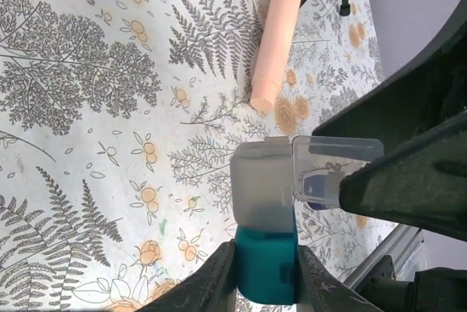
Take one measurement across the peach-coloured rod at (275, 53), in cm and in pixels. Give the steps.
True size ≈ 3.2 cm
Edge pixels: (259, 50), (288, 56)
Apparent size = √((288 - 259)² + (56 - 50)²) = 30 px
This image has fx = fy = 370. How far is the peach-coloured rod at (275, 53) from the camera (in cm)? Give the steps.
Depth = focal length · true size / apparent size = 370 · 3.2 / 30 = 39.5 cm
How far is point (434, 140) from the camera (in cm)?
11.8
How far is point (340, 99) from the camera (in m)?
0.551
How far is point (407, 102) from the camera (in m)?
0.183
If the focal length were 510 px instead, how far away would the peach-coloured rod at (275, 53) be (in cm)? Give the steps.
Depth = focal length · true size / apparent size = 510 · 3.2 / 30 = 54.4 cm
